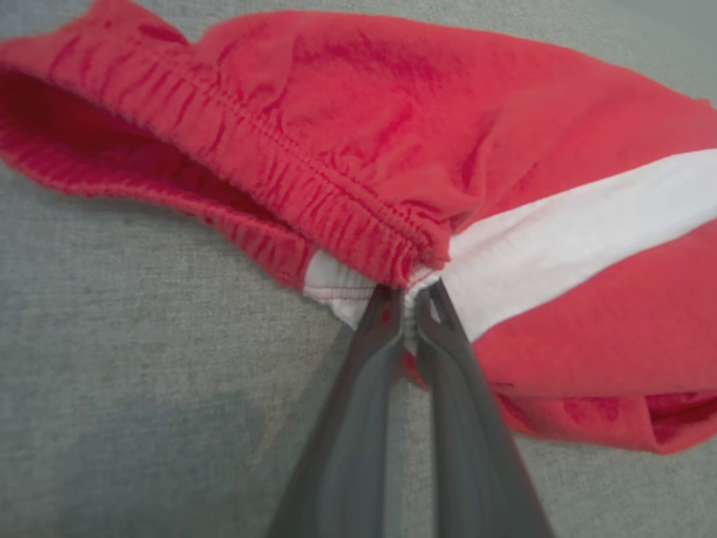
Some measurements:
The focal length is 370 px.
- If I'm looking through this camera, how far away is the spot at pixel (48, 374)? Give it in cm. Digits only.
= 8.8
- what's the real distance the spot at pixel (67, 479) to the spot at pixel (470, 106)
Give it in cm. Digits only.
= 14.5
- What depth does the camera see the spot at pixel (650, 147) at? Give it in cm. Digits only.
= 12.0
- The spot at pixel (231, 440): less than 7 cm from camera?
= No.
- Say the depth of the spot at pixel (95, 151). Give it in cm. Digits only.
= 9.4
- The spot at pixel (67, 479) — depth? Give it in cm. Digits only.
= 8.3
